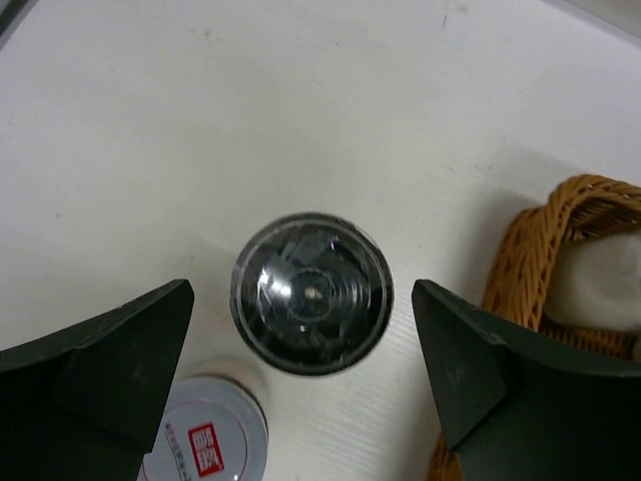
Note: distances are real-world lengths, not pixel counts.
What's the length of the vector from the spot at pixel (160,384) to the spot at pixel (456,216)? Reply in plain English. I get 0.246 metres.
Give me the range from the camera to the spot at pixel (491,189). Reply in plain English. Roughly 0.306 metres.
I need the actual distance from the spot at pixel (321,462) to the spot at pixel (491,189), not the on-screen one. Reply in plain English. 0.237 metres or so.
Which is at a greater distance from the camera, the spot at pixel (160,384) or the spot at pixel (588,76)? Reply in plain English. My answer is the spot at pixel (588,76).
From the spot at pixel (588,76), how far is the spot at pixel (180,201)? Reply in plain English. It comes to 0.358 metres.
